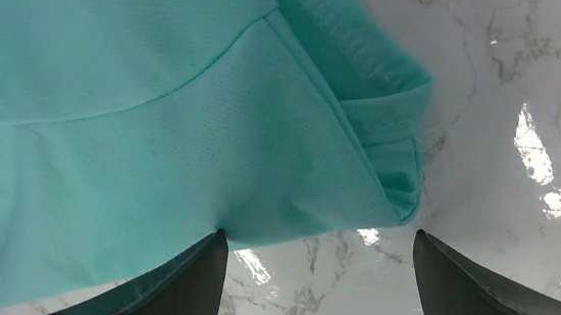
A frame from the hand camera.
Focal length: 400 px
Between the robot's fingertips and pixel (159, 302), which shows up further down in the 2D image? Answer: pixel (159, 302)
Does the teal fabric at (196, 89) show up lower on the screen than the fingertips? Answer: no
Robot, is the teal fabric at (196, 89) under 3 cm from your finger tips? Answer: no
